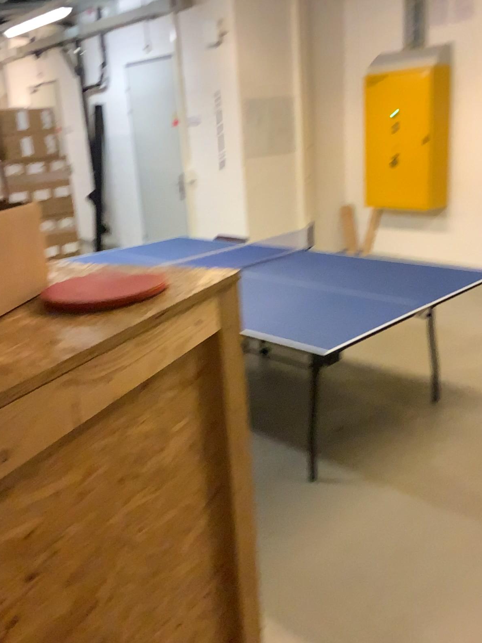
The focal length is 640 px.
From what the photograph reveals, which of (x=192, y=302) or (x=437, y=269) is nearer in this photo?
(x=192, y=302)

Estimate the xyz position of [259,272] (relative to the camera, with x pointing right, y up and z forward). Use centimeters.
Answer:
(10, 26, 347)

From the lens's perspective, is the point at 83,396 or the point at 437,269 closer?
the point at 83,396

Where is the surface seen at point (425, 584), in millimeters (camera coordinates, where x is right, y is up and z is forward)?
(646, -920, 2258)

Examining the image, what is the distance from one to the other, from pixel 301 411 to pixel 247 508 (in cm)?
264

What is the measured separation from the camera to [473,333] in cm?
453

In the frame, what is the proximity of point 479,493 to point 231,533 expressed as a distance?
2055 mm

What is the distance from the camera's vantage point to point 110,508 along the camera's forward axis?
73 centimetres

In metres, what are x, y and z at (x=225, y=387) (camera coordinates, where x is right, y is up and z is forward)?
(-0.02, -0.09, 0.92)

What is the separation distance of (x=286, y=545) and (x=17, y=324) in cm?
201

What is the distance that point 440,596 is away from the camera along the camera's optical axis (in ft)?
7.21

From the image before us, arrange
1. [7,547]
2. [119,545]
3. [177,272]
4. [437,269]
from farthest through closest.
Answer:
[437,269], [177,272], [119,545], [7,547]

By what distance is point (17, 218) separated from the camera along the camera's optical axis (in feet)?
2.49

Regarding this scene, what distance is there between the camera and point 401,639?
2.04 meters

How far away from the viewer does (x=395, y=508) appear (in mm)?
2697

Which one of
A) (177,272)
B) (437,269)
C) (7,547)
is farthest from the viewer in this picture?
(437,269)

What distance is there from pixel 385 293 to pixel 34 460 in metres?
2.66

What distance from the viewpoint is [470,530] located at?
2520mm

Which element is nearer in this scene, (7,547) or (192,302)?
(7,547)

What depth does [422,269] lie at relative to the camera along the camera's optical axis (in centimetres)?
352

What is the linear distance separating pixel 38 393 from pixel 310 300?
2493 mm

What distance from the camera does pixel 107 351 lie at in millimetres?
679

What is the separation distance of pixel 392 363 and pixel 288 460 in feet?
4.43
